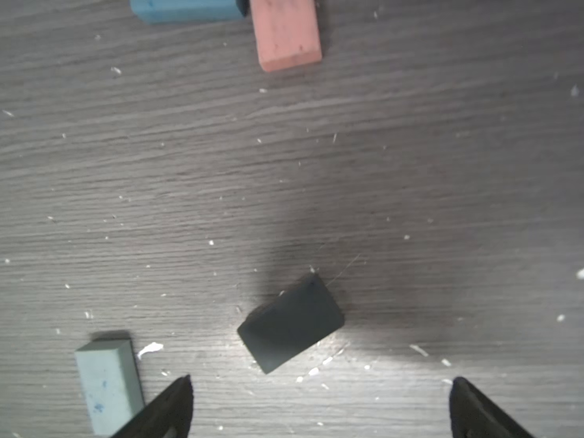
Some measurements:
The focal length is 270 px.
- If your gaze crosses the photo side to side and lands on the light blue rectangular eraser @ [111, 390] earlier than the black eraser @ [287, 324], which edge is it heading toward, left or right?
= right
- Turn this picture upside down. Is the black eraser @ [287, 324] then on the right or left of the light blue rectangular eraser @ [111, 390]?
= left
